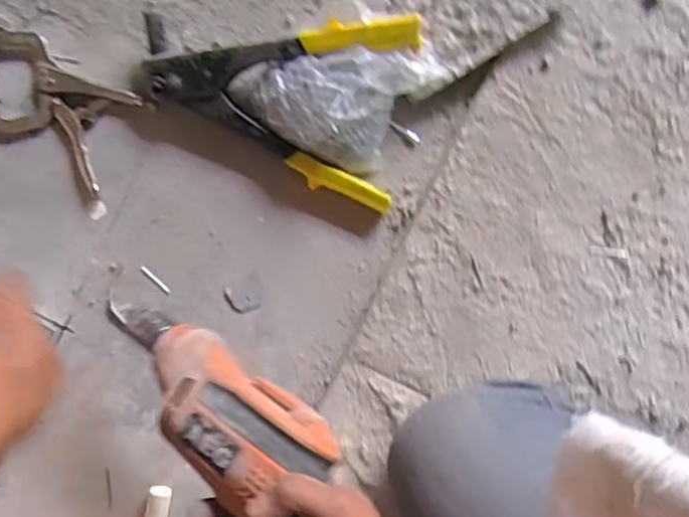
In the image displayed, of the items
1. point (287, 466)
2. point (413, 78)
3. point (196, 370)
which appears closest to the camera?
point (287, 466)

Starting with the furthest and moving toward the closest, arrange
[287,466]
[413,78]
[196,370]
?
[413,78]
[196,370]
[287,466]

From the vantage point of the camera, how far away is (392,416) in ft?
1.892

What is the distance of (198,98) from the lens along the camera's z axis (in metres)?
0.565

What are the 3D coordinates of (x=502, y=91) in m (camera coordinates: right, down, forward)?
(0.140, -0.148, 0.569)

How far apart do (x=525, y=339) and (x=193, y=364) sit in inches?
11.65

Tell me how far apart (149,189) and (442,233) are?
0.899 ft

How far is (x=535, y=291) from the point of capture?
573 millimetres

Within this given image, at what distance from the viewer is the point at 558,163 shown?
56.9 cm

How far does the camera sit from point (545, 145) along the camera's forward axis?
569 millimetres

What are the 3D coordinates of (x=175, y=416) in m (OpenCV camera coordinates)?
(-0.117, 0.109, 0.434)

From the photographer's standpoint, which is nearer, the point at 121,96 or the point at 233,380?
the point at 233,380

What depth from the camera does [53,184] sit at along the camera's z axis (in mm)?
593

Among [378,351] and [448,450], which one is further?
[378,351]

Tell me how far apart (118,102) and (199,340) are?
0.266 m

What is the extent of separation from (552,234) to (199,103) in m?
0.337

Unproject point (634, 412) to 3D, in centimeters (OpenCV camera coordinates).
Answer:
(25.6, 13.7, 57.3)

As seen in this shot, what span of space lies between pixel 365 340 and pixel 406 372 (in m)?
0.047

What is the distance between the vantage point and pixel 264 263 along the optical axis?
593 millimetres

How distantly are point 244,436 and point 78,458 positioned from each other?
0.899ft

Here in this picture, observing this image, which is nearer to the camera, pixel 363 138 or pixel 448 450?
pixel 448 450

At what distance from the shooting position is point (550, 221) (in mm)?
571

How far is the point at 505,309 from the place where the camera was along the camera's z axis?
573 millimetres
